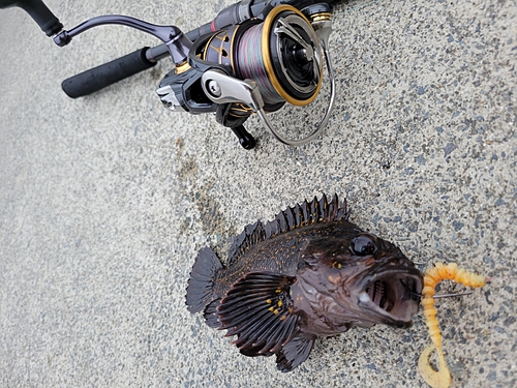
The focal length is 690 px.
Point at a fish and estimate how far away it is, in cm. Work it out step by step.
Position in the image: (302, 281)
Edge pixels: (186, 296), (420, 271)
Size in the image = √((420 − 186)² + (296 − 271)²) = 235 px
True size ≈ 11.3 cm
Depth = focal length × true size / size in the image = 690 × 11.3 / 235 = 33.2 cm
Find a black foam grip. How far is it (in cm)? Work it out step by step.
Position in the image: (107, 73)
Edge pixels: (64, 91), (155, 62)
Size in the image = √((155 − 64)² + (91 − 62)²) = 96 px
True size ≈ 7.2 cm
Depth = focal length × true size / size in the image = 690 × 7.2 / 96 = 51.8 cm
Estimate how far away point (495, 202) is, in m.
0.343
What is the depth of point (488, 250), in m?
0.340
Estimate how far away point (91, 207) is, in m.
0.529
